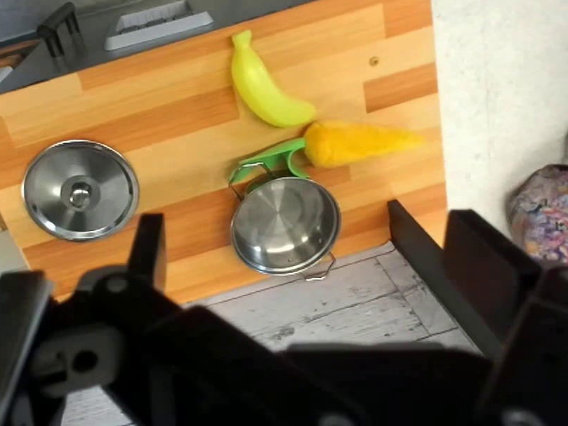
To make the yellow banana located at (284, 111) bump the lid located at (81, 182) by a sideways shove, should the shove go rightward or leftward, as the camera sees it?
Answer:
Leftward
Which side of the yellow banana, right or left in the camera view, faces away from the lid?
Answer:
Right
